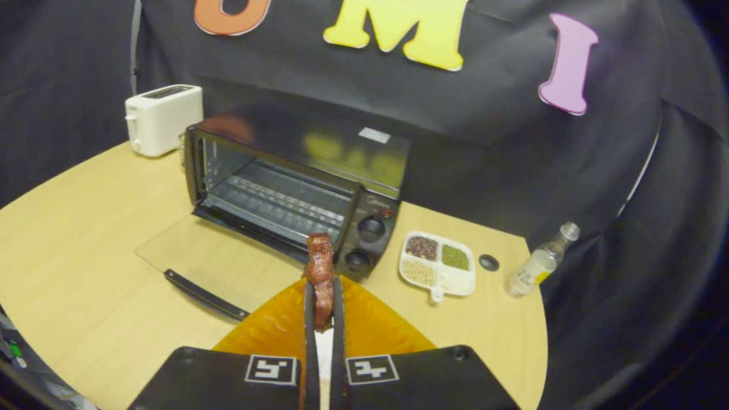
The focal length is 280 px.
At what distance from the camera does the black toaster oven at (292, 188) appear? Approximately 52.7 centimeters
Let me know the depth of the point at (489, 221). Approximately 77.4 centimeters
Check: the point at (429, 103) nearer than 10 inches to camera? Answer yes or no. No
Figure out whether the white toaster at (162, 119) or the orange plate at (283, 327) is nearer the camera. The orange plate
